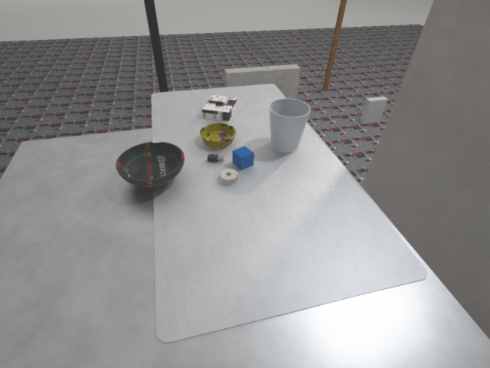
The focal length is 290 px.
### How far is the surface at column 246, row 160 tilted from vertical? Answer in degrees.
1 deg

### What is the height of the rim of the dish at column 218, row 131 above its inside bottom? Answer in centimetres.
1.6cm

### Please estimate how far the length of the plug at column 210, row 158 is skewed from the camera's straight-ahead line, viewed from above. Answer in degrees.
88 deg

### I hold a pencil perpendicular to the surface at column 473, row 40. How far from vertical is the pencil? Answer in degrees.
90 deg

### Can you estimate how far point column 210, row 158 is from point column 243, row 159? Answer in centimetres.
7.1cm

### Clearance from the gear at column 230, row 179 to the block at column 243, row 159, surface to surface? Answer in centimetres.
1.7cm

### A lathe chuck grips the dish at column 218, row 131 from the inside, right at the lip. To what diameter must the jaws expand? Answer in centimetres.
7.3cm

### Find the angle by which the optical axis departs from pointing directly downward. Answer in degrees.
49 deg

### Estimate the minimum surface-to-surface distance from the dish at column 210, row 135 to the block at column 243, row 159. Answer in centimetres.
4.9cm

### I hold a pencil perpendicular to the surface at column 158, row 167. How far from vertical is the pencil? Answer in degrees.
0 deg

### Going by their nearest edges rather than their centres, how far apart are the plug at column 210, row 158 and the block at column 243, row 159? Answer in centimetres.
1.8cm

